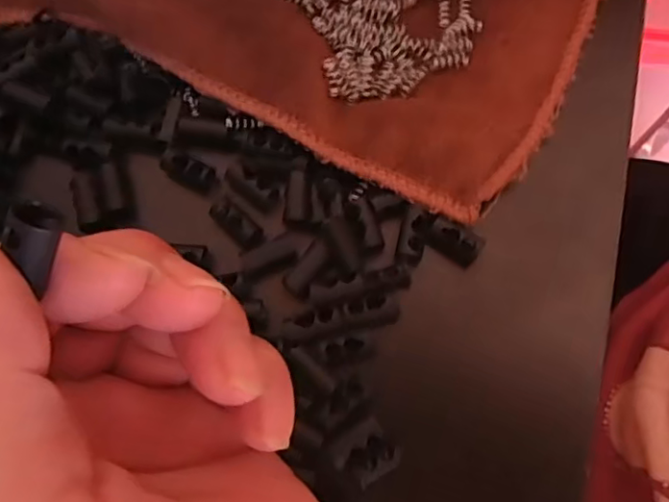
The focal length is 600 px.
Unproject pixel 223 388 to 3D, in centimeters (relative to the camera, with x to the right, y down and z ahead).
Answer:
(-2.3, 2.8, 12.4)

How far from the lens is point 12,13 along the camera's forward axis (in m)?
0.223

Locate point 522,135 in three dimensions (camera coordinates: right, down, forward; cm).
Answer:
(6.5, -4.0, 20.8)

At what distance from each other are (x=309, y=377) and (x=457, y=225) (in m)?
0.069

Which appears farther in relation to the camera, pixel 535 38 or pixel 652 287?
pixel 652 287

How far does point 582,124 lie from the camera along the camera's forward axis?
32.9 cm

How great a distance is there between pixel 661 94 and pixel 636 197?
641 millimetres

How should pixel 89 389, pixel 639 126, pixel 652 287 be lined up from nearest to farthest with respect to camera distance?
pixel 89 389 < pixel 652 287 < pixel 639 126

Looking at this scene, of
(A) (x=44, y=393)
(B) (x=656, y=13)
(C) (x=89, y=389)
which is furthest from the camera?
(B) (x=656, y=13)

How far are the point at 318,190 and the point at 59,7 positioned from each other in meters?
0.118

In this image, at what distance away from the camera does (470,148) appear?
8.06 inches

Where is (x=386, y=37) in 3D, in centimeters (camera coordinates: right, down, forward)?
(1.9, -7.9, 22.2)

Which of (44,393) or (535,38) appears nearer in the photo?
(44,393)

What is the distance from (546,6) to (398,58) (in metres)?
0.062

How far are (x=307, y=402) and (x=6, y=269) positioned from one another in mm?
105

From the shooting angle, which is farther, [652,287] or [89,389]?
[652,287]

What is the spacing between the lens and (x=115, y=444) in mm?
132

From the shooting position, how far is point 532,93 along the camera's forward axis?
0.707 feet

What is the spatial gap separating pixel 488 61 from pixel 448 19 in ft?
0.072

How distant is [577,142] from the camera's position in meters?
0.335

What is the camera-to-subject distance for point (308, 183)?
20.6cm

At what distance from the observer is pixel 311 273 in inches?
7.69

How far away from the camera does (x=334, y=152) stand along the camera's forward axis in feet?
0.659
